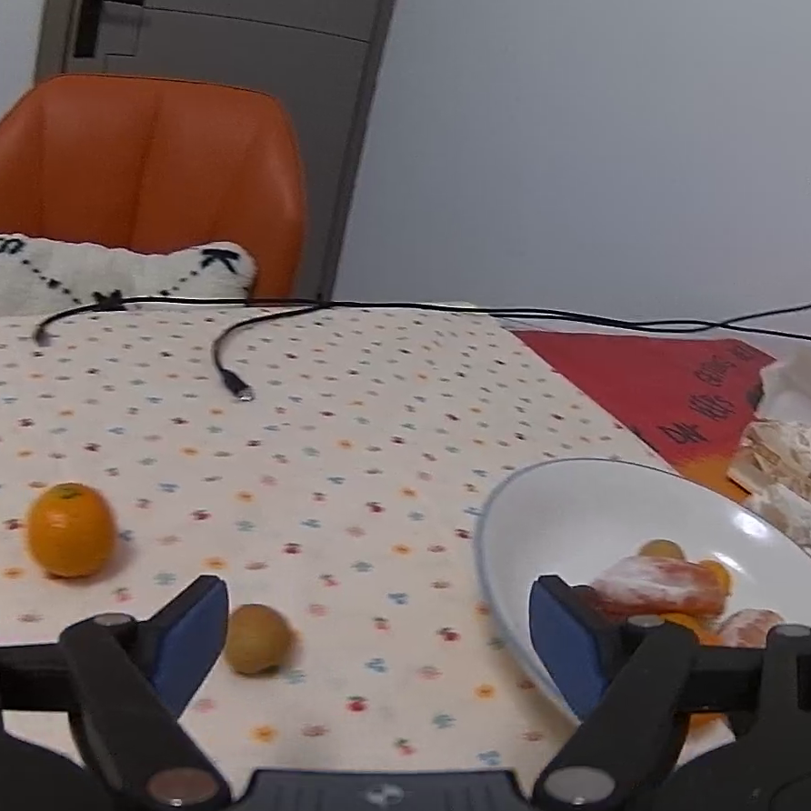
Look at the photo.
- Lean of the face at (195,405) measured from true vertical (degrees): 90
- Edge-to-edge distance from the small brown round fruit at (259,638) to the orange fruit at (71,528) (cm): 6.1
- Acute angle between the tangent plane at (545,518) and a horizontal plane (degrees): 41
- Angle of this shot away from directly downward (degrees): 63
